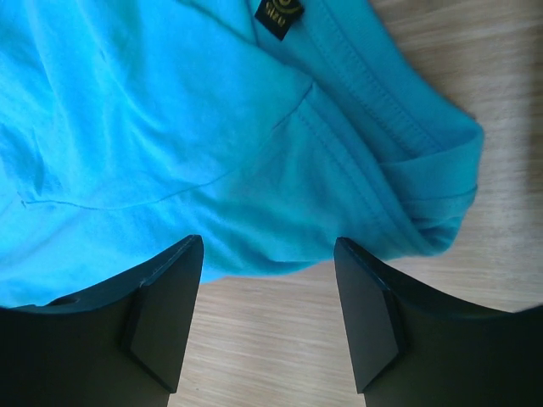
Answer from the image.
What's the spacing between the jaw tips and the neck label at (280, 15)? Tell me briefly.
About 9.1 cm from the neck label at (280, 15).
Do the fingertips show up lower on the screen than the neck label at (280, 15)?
Yes.
